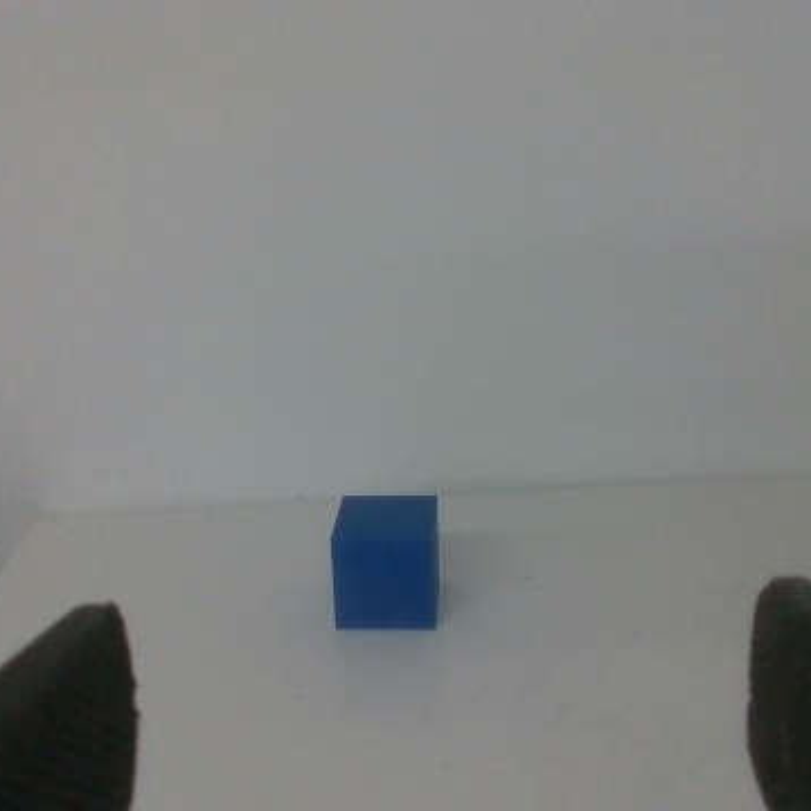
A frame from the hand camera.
### Checking alignment with the blue cube @ column 386, row 562: does the arm go left or right?
[1] left [2] right
[1] left

### Along the viewing direction, how far away is the blue cube @ column 386, row 562?
[1] 50.2 cm [2] 23.7 cm [3] 5.3 cm [4] 11.1 cm
[1] 50.2 cm

